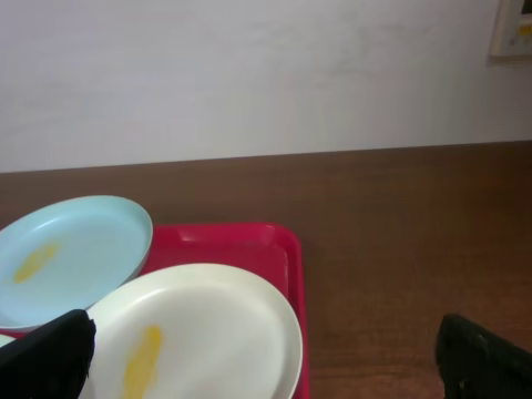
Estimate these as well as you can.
Along the approach direction, how far must the gripper still advance to reach the white plate at pixel column 197, row 328? A rough figure will do. Tell me briefly.
Close to 16 cm.
Along the approach direction, how far must the gripper still advance to reach the red tray at pixel column 257, row 247? A rough figure will do. Tell me briefly.
Close to 27 cm.
sideways offset the white plate at pixel column 197, row 328 vs gripper
A rough figure will do. Tell me briefly.
6 cm to the left, more or less.
